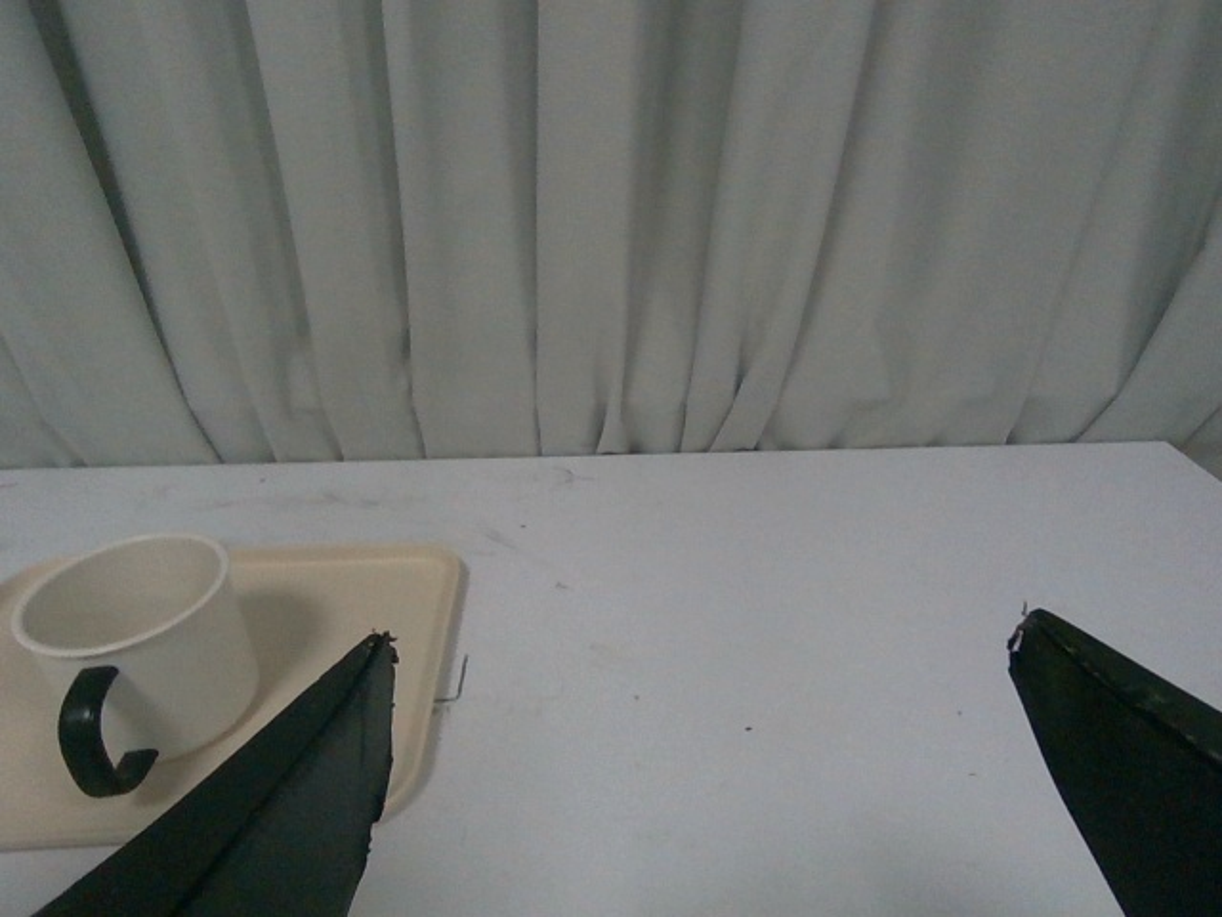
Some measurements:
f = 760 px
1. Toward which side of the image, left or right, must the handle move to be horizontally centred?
right
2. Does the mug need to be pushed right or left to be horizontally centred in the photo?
right
